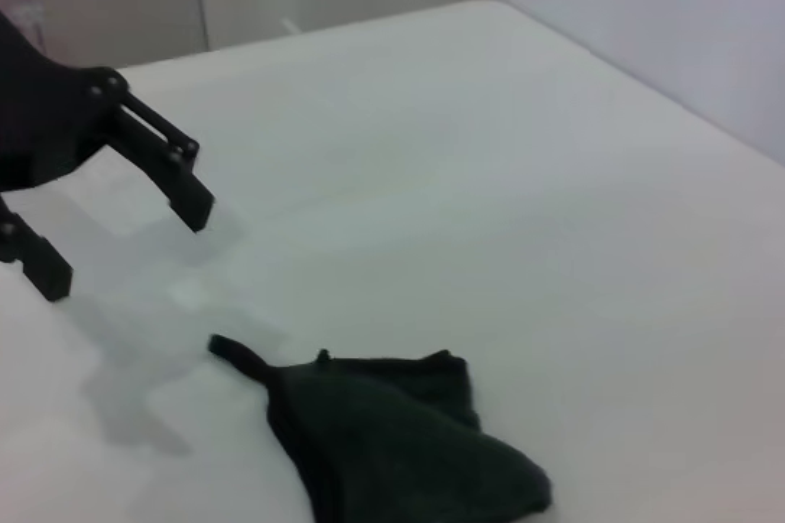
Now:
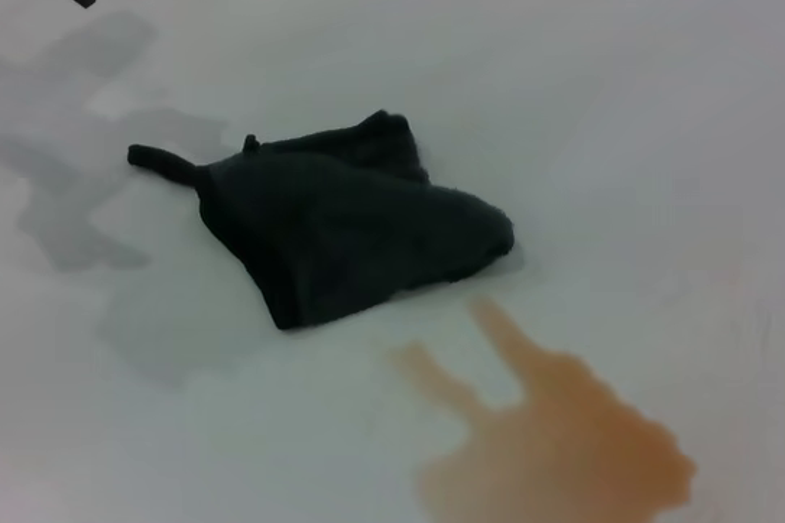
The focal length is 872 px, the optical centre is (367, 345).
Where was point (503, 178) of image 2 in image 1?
[545, 433]
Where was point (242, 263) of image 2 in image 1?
[296, 468]
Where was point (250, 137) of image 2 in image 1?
[323, 352]
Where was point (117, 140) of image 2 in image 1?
[195, 328]
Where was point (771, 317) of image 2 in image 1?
out of view
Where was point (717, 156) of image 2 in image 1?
[743, 453]
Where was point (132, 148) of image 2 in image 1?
[213, 336]
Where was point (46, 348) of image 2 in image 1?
[101, 517]
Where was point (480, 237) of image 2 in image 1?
[521, 492]
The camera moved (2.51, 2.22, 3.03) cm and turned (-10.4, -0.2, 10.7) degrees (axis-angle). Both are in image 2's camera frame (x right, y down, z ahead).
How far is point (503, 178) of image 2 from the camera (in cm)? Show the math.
Match in image 1: (545, 433)
Lens distortion: small
Without the rotation = (545, 433) rotated by (10.4, 0.2, -10.7) degrees = (547, 240)
Disparity in y = 240 - 178 = 62 px
Pixels from centre = 240 - 345 = -105 px
Depth = (focal length · move down - pixels from centre · move ahead) / disparity = (872 · 2.22 - (-105) · 3.03) / 62 = (1935.84 - (-318.15)) / 62 = 2253.99 / 62 = 36.4 cm
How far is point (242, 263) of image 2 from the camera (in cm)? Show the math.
Match in image 1: (296, 468)
Lens distortion: small
Without the rotation = (296, 468) rotated by (10.4, 0.2, -10.7) degrees = (309, 320)
Disparity in x = 309 - 242 = 67 px
Pixels from centre = 309 - 367 = -58 px
Depth = (focal length · move right - pixels from centre · move ahead) / disparity = (872 · 2.51 - (-58) · 3.03) / 67 = (2188.72 - (-175.74)) / 67 = 2364.46 / 67 = 35.3 cm
